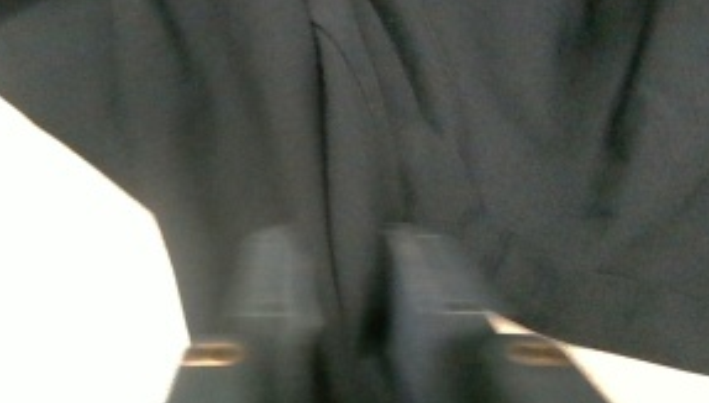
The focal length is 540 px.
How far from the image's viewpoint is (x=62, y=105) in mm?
116

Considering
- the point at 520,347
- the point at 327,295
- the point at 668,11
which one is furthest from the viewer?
the point at 668,11

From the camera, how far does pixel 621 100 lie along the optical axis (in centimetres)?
13.9

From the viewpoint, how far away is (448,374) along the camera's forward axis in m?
0.075

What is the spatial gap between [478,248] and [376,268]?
0.023 m

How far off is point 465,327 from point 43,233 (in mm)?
100

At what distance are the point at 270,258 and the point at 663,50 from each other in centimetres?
11.6

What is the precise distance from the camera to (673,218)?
4.83 inches

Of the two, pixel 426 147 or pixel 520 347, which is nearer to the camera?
pixel 520 347

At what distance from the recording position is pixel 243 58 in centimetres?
12.0

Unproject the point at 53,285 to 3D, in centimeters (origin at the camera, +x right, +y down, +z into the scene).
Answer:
(-6.9, 1.9, 11.5)

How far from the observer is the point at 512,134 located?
125mm

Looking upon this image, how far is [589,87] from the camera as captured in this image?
0.453 feet

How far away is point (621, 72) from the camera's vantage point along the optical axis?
14.1 centimetres

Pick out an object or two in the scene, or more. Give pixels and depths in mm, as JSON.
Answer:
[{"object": "dark cloth", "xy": [537, 124], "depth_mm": 129}]

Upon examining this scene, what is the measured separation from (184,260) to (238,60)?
4.8 centimetres

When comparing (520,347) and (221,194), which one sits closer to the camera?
(520,347)

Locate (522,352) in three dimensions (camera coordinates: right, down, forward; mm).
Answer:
(20, 19, 67)
